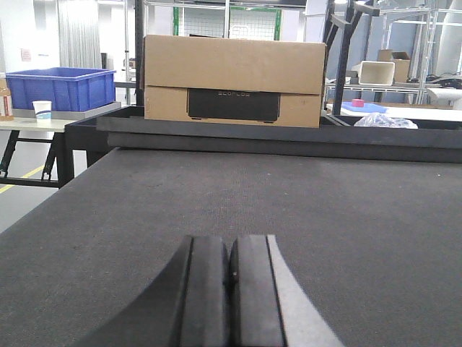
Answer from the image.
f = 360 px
Input: How wide should I open the fingers to get around the large cardboard box at (201,79)?
Output: 21 centimeters
Input: Okay, the large cardboard box at (201,79) versus the blue bin at (73,88): which one's closer to the camera?
Output: the large cardboard box
Input: What is the longest dimension of the large cardboard box at (201,79)?
Output: 45 centimeters
Input: How far would I have to move to get from the blue bin at (73,88) to the large cardboard box at (201,79) in a straight line?
Output: 69 centimeters
